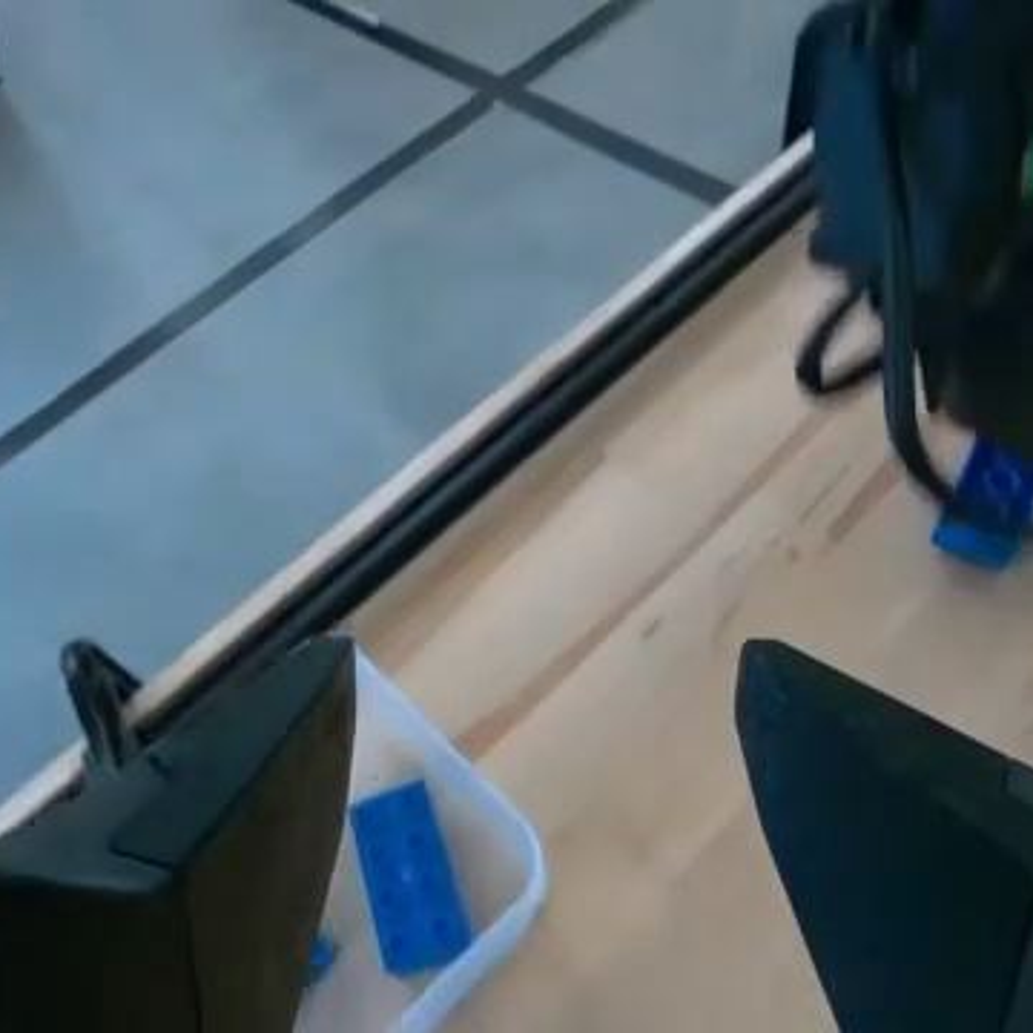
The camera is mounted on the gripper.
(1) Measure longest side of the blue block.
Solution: 6.6 cm.
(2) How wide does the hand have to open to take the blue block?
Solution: 3.2 cm.
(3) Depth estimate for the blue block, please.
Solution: 34.7 cm.
